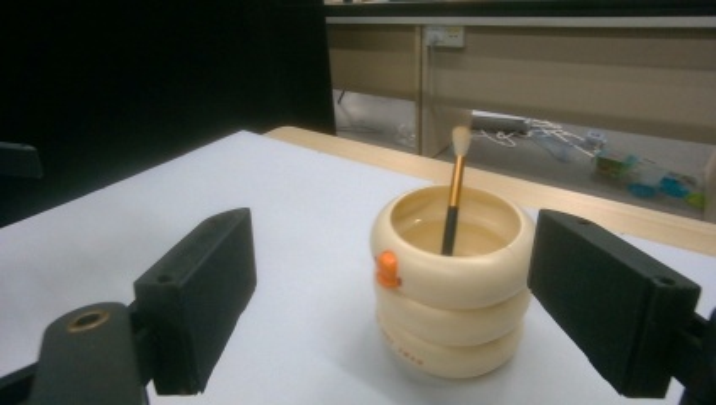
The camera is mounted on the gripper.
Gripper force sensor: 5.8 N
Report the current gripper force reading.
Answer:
5.8 N
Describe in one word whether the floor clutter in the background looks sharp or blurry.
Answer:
Blurry
What's the length of the vector from the brush at pixel (455, 191) to the cup at pixel (453, 286)? Use centimeters.
Answer:
8.1
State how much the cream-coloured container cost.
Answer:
Can't tell from the photo
What's the camera depth reading for the brush at pixel (455, 191)? Use centimeters.
Answer:
25.5
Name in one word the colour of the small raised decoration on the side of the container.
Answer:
Orange
